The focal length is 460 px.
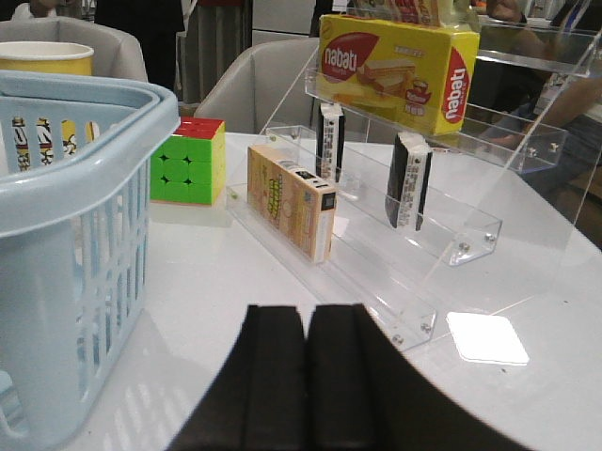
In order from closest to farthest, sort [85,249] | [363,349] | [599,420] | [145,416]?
[363,349] < [85,249] < [145,416] < [599,420]

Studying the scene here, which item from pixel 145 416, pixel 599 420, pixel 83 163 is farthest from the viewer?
pixel 599 420

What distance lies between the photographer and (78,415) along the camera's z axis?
28.0cm

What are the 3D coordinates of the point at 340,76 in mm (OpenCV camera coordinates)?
(48, -157, 527)

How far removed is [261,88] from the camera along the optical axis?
3.469 feet

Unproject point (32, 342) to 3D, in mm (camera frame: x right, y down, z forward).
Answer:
(-128, 62, 225)

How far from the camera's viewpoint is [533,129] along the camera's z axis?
35.9 centimetres

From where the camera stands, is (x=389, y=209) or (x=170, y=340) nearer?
(x=170, y=340)

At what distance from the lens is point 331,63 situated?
1.755ft

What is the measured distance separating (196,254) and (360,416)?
0.433m

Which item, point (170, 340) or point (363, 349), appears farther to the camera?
point (170, 340)

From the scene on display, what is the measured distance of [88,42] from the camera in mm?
1021

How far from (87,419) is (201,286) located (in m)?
0.161

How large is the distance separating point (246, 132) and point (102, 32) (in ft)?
1.231

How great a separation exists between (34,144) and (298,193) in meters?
0.237

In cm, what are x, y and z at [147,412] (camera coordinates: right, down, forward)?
(-10.0, 13.2, 31.1)

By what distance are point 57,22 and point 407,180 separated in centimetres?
98.8

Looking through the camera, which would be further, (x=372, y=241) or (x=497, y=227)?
(x=372, y=241)

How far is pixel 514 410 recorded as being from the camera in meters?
0.335

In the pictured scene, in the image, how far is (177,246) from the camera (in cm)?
50.4

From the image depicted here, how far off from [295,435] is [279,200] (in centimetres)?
44.3

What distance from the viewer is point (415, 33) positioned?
1.389 ft

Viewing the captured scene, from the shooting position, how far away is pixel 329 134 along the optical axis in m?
0.476
